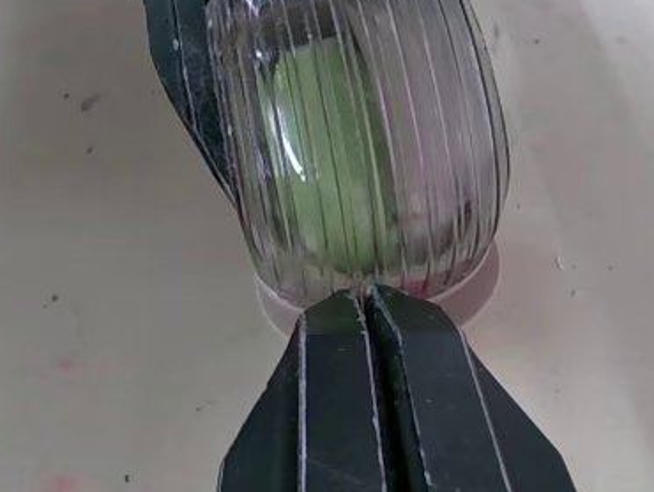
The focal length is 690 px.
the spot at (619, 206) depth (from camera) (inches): 7.9
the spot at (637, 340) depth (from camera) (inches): 7.1
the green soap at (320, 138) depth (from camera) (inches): 4.4
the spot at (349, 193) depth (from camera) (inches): 4.4
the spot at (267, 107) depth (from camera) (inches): 4.5
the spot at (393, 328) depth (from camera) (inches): 3.3
